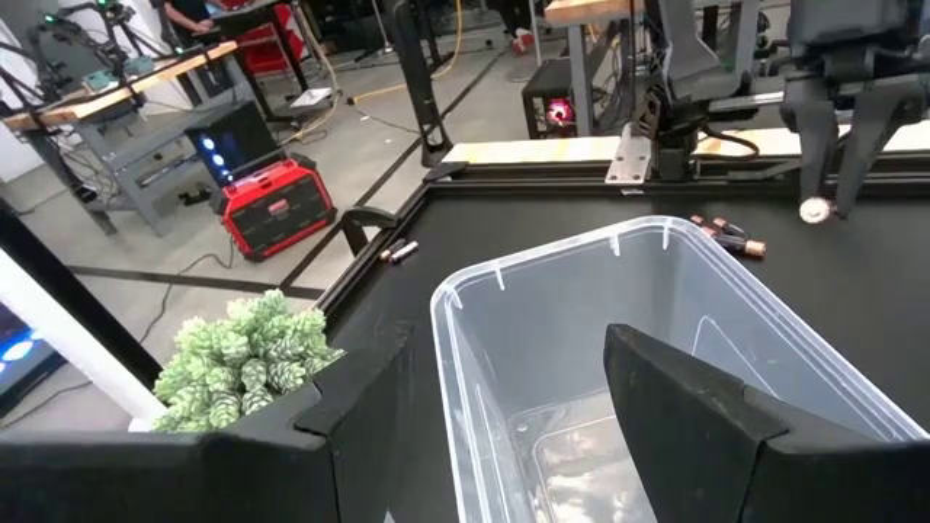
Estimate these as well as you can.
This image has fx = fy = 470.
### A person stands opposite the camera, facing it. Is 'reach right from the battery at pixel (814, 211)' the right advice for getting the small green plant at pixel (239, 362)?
Yes

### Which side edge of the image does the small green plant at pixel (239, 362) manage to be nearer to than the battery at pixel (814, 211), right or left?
Left

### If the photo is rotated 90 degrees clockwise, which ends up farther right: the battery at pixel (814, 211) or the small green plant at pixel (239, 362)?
The battery

